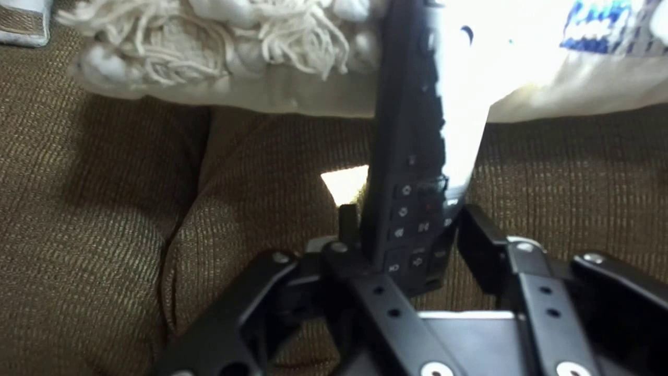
larger camera distance the spot at x=528, y=309 or the black remote at x=413, y=172 - The black remote at x=413, y=172
depth reading for the spot at x=546, y=152 - 9.3in
range to the spot at x=106, y=196 - 11.0in
depth reading for the spot at x=503, y=115 - 7.1in
closer to viewer the spot at x=388, y=41 vs the spot at x=55, y=68 - The spot at x=388, y=41
